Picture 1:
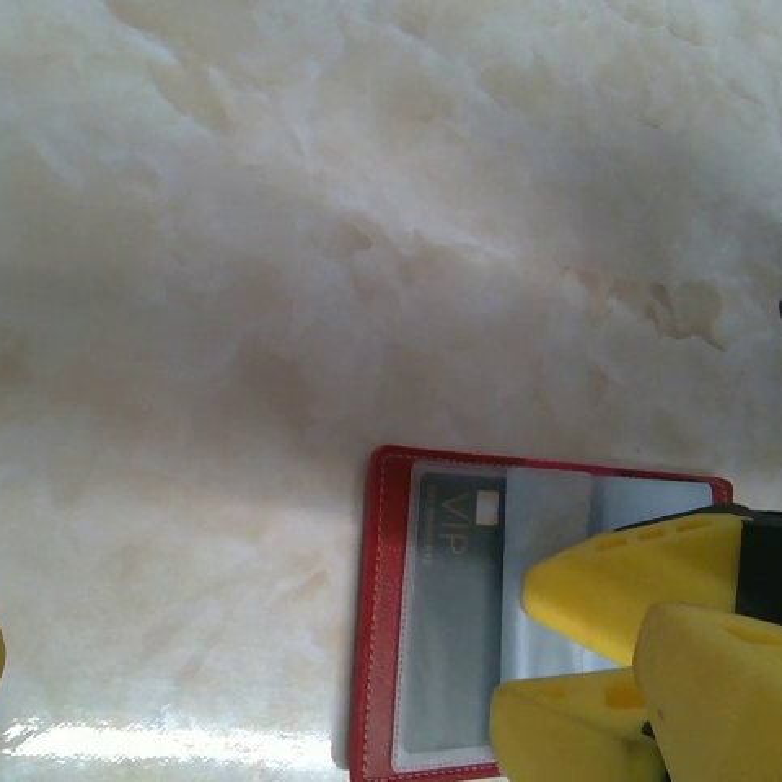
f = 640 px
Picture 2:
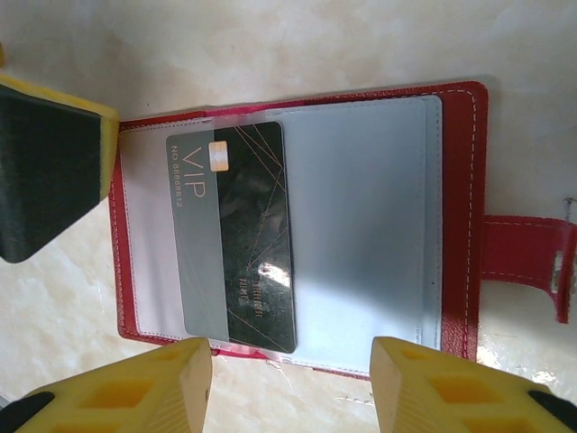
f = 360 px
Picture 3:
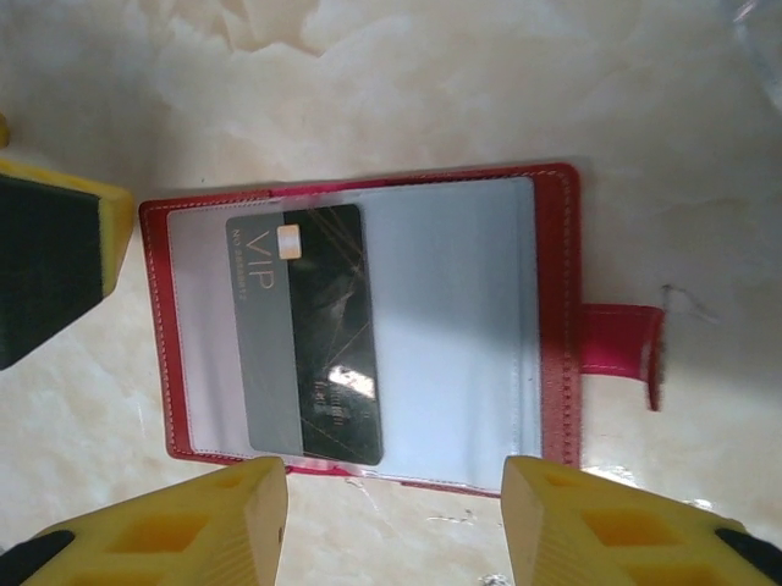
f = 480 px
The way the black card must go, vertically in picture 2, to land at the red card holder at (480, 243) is down.
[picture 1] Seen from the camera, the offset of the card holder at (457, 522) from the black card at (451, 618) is 0.2 cm to the right, 3.1 cm up and 0.2 cm forward.
